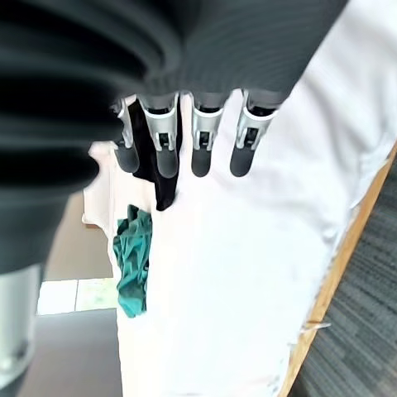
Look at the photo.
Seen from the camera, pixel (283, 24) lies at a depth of 2.6 inches.
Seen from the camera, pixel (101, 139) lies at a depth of 2.5 inches.
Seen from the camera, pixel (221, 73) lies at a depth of 3.0 inches.
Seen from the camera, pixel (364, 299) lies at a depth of 33.6 inches.
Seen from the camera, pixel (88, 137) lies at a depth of 2.4 inches.
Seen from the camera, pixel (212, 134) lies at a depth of 5.9 inches.
